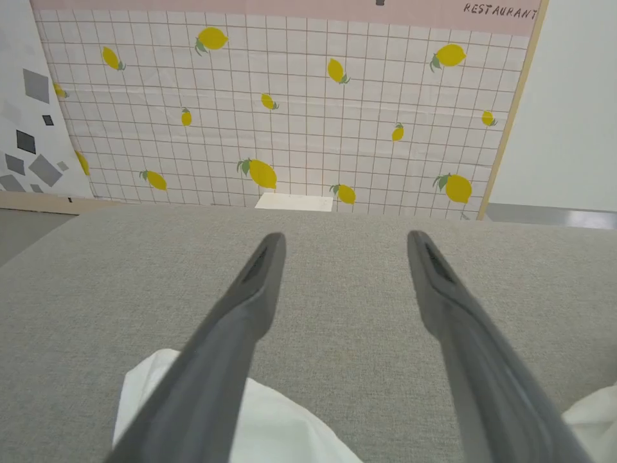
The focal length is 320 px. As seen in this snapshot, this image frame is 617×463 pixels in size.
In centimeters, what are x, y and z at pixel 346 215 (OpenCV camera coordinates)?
(5.5, -2.3, 45.1)

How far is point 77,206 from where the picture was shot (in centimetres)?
110.8

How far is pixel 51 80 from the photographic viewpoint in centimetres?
87.6

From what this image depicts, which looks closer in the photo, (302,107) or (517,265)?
(517,265)

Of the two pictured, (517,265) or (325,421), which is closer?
(325,421)

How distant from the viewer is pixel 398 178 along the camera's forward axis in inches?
36.05

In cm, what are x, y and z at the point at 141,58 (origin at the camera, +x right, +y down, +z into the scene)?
(-43.5, -45.2, 82.5)

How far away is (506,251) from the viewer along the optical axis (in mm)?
363

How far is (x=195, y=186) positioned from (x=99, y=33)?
0.456 metres

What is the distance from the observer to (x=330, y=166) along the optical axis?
3.030ft

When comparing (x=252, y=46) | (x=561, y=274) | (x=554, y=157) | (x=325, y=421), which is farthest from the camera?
(x=554, y=157)

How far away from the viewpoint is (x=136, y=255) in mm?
364

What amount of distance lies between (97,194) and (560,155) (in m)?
1.575

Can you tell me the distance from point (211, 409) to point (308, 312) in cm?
22.3

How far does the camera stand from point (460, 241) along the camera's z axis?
382mm

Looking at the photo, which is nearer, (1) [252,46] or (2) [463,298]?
(2) [463,298]

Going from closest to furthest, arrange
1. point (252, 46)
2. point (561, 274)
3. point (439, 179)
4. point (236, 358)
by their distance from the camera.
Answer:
1. point (236, 358)
2. point (561, 274)
3. point (252, 46)
4. point (439, 179)

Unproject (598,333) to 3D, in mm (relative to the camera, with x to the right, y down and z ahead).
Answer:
(257, 92, 253)

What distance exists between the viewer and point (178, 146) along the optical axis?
949 millimetres

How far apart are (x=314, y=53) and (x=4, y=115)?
0.938 meters

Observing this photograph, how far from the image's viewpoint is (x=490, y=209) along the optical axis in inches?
43.99

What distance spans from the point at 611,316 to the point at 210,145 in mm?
940

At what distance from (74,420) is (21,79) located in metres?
1.078
